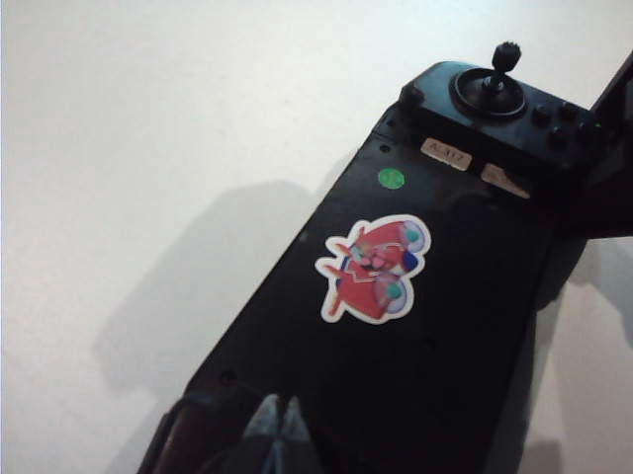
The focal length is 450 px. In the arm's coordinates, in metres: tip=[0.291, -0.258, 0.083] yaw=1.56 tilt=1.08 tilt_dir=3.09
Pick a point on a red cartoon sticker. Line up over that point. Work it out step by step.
Red cartoon sticker: pixel (375, 270)
Spot straight below the gripper: (277, 453)
Gap right in the picture: about 0.027 m
Gap up in the picture: about 0.051 m
Picture right, in the arm's axes = (cos(yaw), sin(yaw)) = (cos(1.56), sin(1.56)) = (0.011, 1.000)
Picture up, in the arm's axes = (-sin(yaw), cos(yaw)) = (-1.000, 0.011)
Move = gap right * picture right + gap up * picture up = 0.027 * (0.011, 1.000) + 0.051 * (-1.000, 0.011) = (-0.051, 0.028) m
New position = tip + move = (0.291, -0.258) + (-0.051, 0.028) = (0.240, -0.230) m
Length of the move = sqrt((-0.051)^2 + 0.028^2) = 0.058 m
Lined up to begin with (within 0.02 m)? 0.058 >= 0.02, so no
